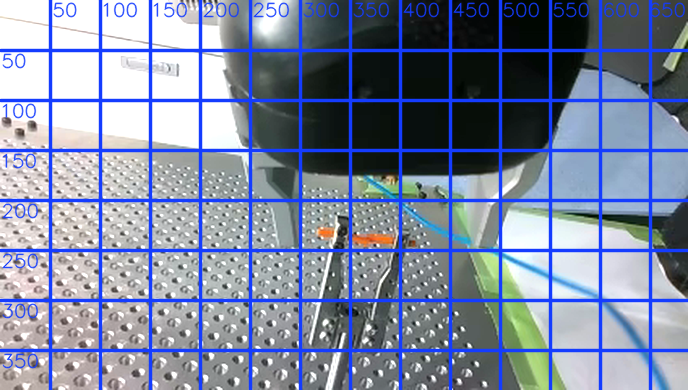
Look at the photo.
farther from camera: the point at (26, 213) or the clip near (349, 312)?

point at (26, 213)

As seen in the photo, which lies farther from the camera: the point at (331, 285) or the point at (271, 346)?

point at (271, 346)

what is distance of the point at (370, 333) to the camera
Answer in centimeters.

21.6

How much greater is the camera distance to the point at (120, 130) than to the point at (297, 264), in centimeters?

63.9

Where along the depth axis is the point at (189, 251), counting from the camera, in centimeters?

44.5

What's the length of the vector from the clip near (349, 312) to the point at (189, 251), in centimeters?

27.0

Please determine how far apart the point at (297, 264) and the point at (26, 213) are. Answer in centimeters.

24.9

